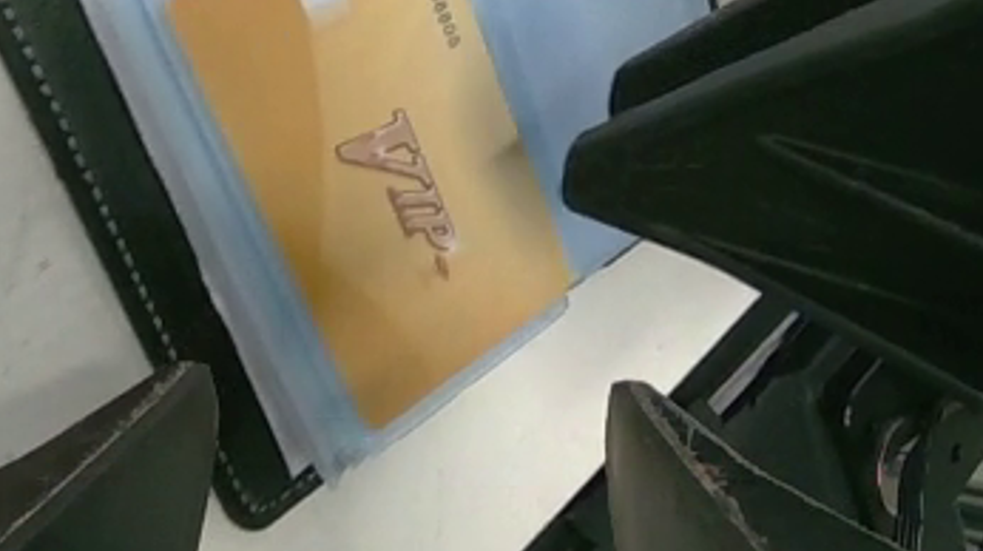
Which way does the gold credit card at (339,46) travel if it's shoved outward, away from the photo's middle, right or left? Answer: left
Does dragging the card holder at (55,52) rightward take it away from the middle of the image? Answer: no
